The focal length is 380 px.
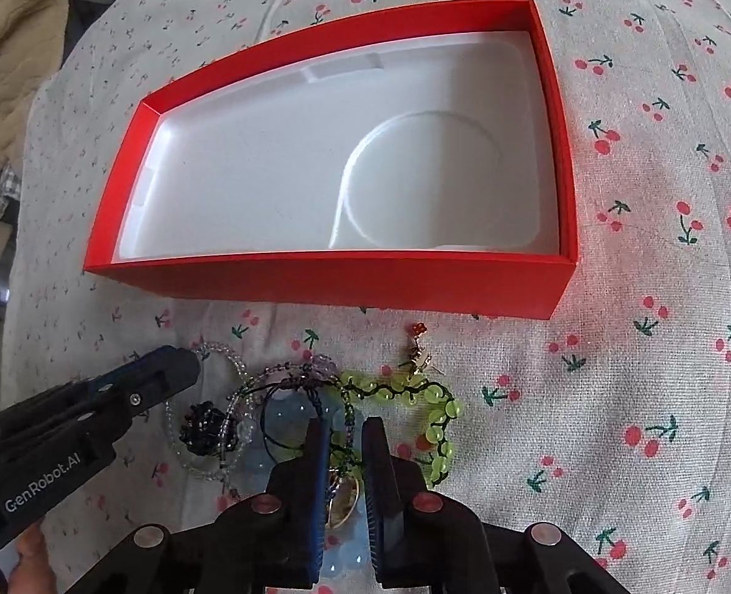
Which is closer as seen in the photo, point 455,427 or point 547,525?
point 547,525

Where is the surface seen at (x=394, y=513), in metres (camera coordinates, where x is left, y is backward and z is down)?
(-0.007, -0.073, 0.046)

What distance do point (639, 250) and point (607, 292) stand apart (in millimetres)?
20

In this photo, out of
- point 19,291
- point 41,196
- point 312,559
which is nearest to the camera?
point 312,559

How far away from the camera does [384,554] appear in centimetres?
6.4

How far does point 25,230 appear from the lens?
0.409 metres

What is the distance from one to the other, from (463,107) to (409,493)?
0.360 ft

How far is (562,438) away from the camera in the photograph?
0.102m

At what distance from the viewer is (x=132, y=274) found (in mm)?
129

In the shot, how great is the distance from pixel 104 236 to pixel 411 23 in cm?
14.9

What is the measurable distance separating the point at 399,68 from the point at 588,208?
8.1cm

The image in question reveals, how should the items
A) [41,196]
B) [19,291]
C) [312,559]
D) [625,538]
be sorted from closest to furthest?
[312,559]
[625,538]
[19,291]
[41,196]

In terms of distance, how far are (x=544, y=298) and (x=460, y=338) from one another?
3.7 cm

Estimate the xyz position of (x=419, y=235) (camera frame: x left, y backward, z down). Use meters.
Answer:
(-0.015, -0.103, -0.017)

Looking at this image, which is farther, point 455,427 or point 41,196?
point 41,196

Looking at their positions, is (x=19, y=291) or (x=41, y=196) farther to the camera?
(x=41, y=196)

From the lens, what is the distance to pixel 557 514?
9.6 centimetres

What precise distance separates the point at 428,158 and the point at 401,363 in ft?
0.221

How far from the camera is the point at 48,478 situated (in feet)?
0.237

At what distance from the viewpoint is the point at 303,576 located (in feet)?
0.190

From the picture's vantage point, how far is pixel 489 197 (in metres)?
0.096

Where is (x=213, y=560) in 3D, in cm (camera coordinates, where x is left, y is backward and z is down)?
(2.9, -5.6, 5.0)

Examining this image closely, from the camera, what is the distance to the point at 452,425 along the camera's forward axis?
0.387ft
